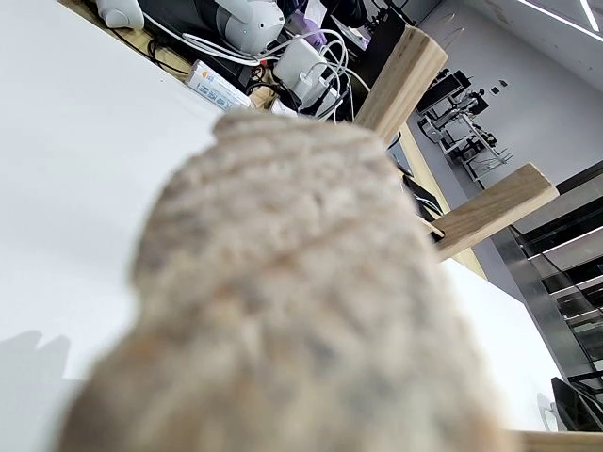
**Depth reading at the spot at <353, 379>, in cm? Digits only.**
4.8

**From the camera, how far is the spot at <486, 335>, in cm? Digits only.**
55.5

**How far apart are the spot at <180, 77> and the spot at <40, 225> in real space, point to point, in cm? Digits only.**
27.4

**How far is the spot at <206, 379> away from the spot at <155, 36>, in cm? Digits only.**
48.4

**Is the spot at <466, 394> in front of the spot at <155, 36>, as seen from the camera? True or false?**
true

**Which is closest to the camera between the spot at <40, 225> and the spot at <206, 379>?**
spot at <206, 379>

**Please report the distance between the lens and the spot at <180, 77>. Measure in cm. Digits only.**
37.8

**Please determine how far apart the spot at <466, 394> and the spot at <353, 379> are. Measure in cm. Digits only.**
2.0

